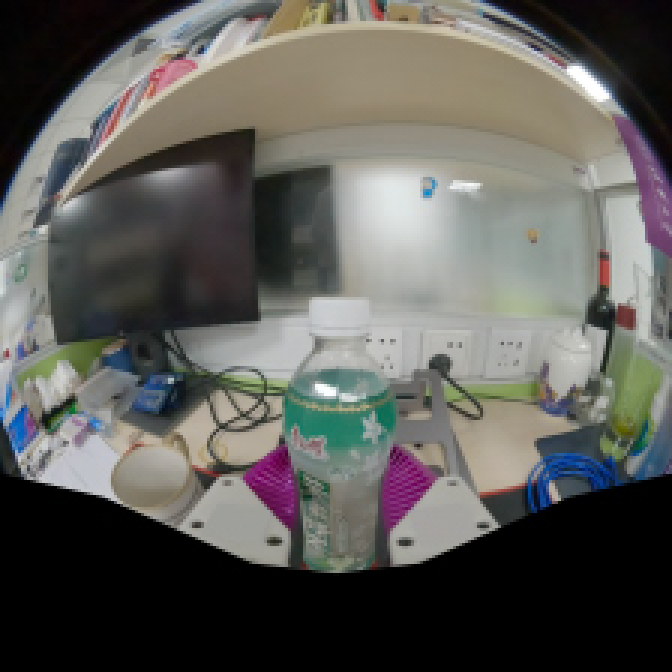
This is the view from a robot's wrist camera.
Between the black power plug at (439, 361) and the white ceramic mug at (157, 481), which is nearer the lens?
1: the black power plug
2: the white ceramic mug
2: the white ceramic mug

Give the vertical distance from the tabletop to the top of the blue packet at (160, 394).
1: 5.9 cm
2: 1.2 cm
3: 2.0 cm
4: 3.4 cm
1: 5.9 cm

